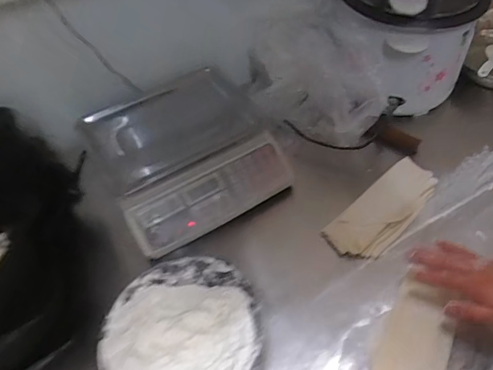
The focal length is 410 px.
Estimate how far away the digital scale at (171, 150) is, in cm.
73.1
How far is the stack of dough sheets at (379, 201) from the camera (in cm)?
71.6
